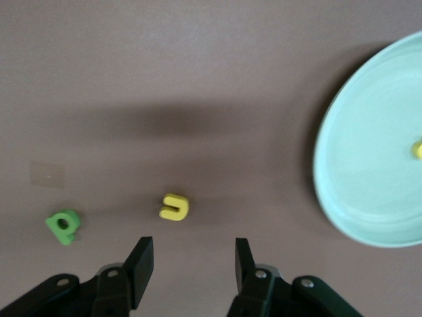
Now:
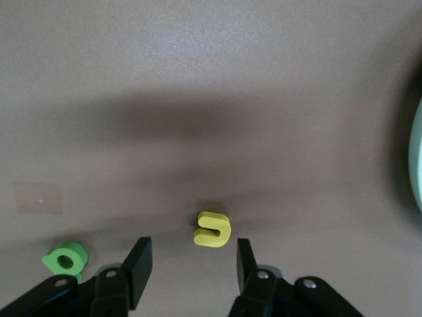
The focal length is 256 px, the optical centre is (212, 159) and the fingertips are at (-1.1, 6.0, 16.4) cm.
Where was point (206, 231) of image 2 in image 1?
[169, 208]
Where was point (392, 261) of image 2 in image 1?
[307, 240]
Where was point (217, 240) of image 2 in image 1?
[177, 215]
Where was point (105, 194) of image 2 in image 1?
[98, 175]
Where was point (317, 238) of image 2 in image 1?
[252, 218]
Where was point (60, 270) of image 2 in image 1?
[58, 230]
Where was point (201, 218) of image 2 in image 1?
[166, 198]
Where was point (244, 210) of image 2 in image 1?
[199, 193]
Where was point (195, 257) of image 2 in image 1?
[160, 228]
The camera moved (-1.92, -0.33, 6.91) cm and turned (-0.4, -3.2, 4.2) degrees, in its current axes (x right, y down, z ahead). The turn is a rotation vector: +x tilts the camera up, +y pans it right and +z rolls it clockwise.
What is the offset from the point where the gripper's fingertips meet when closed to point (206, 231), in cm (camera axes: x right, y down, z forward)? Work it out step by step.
Match in image 1: (169, 208)
Lens distortion: small
With the camera's turn undone = (169, 208) rotated by (0.4, 3.2, -4.2) degrees = (187, 208)
Shift in y = 208 − 231 = -23 px
Pixels from centre = 208 − 159 = 49 px
Depth = (focal length × move down − pixels from centre × move ahead) ÷ shift = (256 × (-0.33) − 49 × 6.91) ÷ (-23) = (-84.48 − 338.59) ÷ (-23) = -423.07 ÷ (-23) = 18.4 cm
Right of the camera = (x − centre x) × depth ÷ focal length = (206 − 212) × 18.4 ÷ 256 = -0.4 cm
Down from the camera = (y − centre y) × depth ÷ focal length = (231 − 159) × 18.4 ÷ 256 = 5.2 cm
From the fingertips = (right, down, depth) − fingertips = (-0.4, 5.2, 18.4) − (-1.1, 6.0, 16.4) = (0.7, -0.8, 2.0) cm
Between the fingers? no
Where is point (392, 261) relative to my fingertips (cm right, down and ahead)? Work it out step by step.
Match in image 1: (307, 240)
Lens distortion: small
With the camera's turn undone = (307, 240) rotated by (0.4, 3.2, -4.2) degrees = (329, 232)
Shift in x = 329 − 392 = -63 px
Pixels from centre = 329 − 212 = 117 px
Depth = (focal length × move right − pixels from centre × move ahead) ÷ shift = (256 × (-1.92) − 117 × 6.91) ÷ (-63) = (-491.52 − 808.47) ÷ (-63) = -1299.99 ÷ (-63) = 20.6 cm
Right of the camera ≈ 14.7 cm
Down from the camera ≈ 8.3 cm
From the fingertips = (right, down, depth) − fingertips = (14.7, 8.3, 20.6) − (-1.1, 6.0, 16.4) = (15.8, 2.3, 4.2) cm
Between the fingers? no
